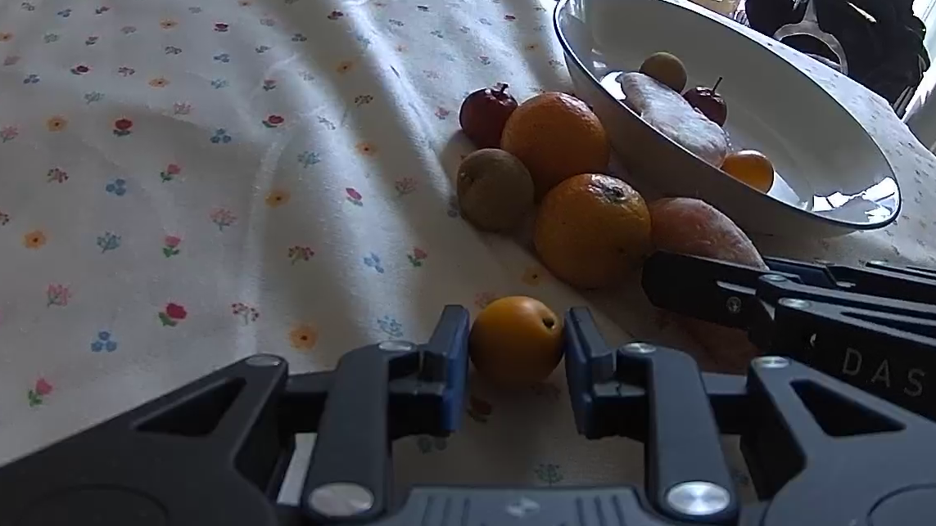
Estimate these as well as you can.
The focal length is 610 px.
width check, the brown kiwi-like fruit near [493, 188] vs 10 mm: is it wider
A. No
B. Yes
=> B. Yes
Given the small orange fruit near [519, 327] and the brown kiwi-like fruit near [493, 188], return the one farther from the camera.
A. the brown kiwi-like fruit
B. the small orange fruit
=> A. the brown kiwi-like fruit
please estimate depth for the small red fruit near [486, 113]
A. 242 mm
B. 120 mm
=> A. 242 mm
